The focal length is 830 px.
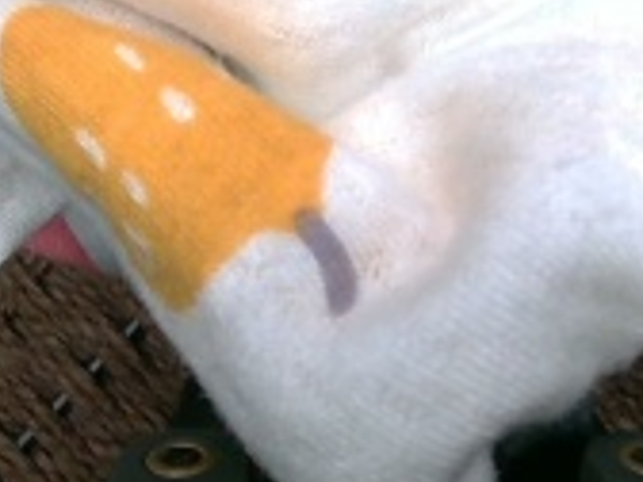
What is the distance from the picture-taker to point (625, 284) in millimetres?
60

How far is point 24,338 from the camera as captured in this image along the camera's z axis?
0.186m

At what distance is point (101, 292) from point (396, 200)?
133mm

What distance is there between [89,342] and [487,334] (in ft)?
0.461

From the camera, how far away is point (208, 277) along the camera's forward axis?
0.208ft

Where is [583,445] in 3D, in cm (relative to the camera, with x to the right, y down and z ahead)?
(2.6, 2.0, 8.1)

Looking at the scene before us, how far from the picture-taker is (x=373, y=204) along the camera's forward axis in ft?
0.212

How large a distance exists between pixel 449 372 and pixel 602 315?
12 millimetres

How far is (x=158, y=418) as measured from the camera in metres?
0.180

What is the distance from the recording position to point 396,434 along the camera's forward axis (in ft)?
0.200

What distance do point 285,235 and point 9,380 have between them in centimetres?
14.2

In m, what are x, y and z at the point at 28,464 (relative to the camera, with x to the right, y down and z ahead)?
(-0.065, 0.050, 0.181)

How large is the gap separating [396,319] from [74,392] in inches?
5.46

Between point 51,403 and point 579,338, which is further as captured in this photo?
point 51,403

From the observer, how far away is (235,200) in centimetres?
6.4

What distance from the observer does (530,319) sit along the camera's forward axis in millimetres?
60

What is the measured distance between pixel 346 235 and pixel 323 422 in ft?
0.047

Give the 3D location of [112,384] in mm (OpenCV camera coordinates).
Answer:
(-46, 32, 182)

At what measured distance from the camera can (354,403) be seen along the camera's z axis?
61mm
